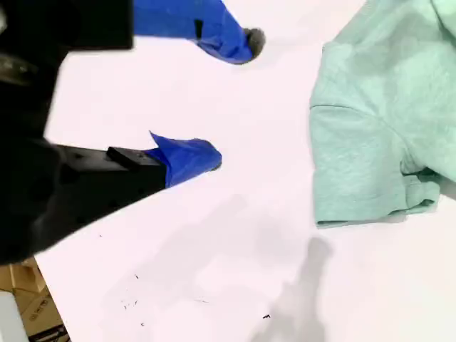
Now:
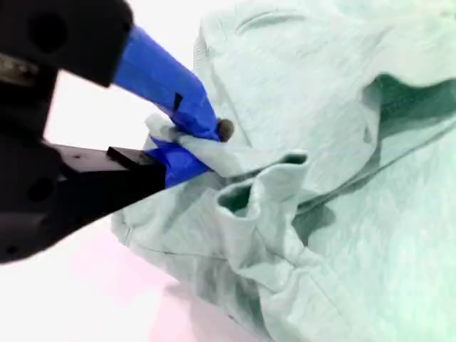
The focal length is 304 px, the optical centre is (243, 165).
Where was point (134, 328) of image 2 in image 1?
[266, 172]
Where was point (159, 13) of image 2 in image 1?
out of view
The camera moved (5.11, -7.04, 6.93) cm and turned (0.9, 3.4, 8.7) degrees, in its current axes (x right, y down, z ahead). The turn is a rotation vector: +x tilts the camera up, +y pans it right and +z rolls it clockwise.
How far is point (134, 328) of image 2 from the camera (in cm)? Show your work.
Match in image 1: (266, 172)
Lens distortion: too large to triangulate
Estimated depth ≈ 13.5 cm
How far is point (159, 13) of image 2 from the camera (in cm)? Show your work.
Match in image 1: out of view, so can't triangulate
Estimated depth ≈ 19.8 cm
